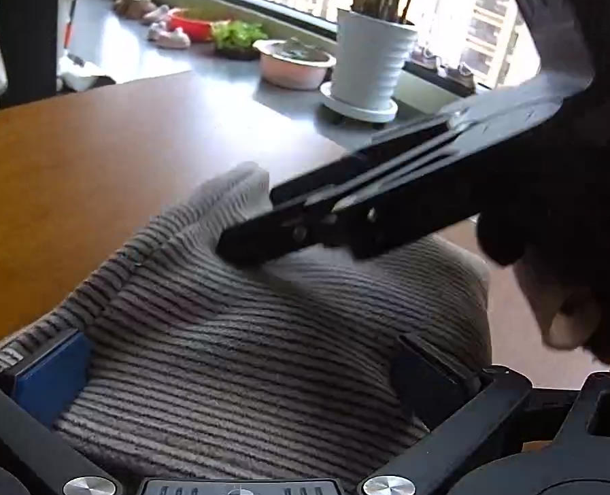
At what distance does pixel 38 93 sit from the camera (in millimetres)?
1238

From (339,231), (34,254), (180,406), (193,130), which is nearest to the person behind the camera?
(180,406)

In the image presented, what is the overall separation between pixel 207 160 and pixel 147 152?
0.05m

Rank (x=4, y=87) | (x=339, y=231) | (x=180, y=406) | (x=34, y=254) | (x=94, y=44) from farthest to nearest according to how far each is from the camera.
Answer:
(x=94, y=44)
(x=4, y=87)
(x=34, y=254)
(x=339, y=231)
(x=180, y=406)

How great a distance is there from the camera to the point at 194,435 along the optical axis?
132mm

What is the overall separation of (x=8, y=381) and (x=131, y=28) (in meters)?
2.95

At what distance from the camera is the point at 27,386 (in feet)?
0.32

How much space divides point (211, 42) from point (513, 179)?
250.6cm

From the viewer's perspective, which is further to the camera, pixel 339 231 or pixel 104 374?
pixel 339 231

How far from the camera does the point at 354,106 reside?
1.92m

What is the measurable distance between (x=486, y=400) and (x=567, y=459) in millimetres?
25

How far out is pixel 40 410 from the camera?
0.347ft

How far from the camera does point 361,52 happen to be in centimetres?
179.4

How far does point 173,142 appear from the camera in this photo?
385mm

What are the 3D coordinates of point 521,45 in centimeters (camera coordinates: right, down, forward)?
(89.9, -79.1, 182.1)

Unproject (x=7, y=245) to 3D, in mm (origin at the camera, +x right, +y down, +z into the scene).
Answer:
(-166, 1, 251)

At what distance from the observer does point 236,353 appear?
15.0 centimetres

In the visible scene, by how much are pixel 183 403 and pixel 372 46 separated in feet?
5.98

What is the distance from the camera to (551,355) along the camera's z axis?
283 mm

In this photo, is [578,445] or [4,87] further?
[4,87]

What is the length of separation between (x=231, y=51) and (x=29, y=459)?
8.215 ft

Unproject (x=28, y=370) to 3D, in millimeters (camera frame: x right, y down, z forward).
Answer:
(-61, 29, 101)

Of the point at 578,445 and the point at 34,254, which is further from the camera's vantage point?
the point at 34,254
